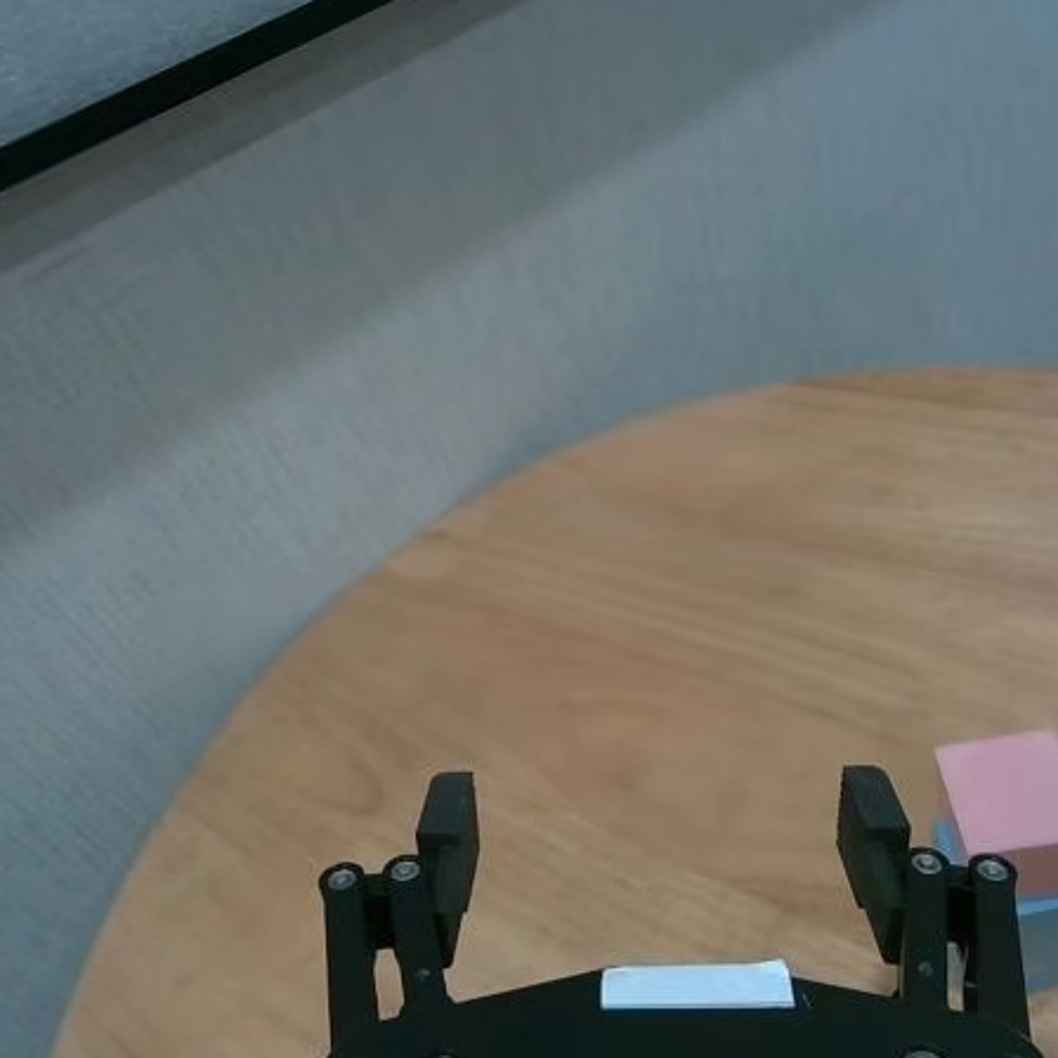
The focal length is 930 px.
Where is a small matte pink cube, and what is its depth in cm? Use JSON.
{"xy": [1016, 794], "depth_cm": 22.3}
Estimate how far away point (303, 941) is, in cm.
34.7
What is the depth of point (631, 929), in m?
0.317
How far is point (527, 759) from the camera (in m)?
0.379
